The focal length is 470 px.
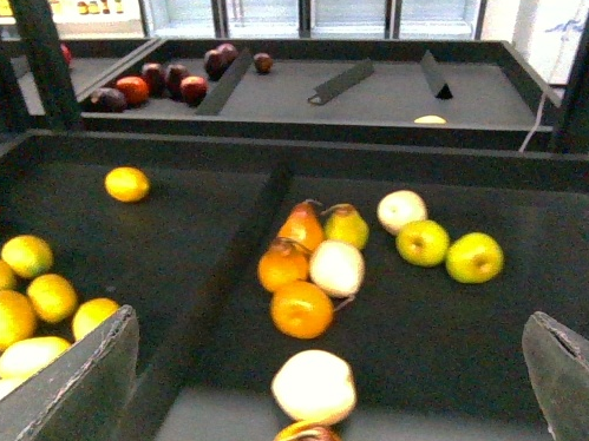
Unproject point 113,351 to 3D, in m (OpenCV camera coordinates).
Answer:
(-0.033, 0.024, 0.085)

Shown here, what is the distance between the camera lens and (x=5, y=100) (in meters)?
1.075

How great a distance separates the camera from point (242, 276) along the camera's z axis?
73.0cm

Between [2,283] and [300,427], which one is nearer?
[300,427]

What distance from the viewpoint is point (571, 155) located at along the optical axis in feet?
2.923

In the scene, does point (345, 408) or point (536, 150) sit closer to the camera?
point (345, 408)

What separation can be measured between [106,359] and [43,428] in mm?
17

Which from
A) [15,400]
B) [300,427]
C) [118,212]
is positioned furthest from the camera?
[118,212]

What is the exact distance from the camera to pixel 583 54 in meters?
0.811

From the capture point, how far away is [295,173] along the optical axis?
96.7cm

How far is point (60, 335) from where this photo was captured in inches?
25.00

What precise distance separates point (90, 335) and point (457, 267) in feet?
2.180

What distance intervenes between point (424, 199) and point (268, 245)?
1.031 ft

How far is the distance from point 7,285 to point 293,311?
0.434m

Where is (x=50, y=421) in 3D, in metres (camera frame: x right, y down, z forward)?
(-0.036, 0.029, 0.068)

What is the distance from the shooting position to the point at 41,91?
1.043 metres

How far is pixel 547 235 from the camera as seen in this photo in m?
0.796

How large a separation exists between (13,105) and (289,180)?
0.695 m

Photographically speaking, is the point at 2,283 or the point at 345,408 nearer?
the point at 345,408

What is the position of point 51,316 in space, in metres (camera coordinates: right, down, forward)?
(-0.332, 0.131, 0.636)

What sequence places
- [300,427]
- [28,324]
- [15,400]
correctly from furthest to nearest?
[28,324] → [300,427] → [15,400]

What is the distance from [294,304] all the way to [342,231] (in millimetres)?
184

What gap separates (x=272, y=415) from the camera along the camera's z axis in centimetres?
52.0
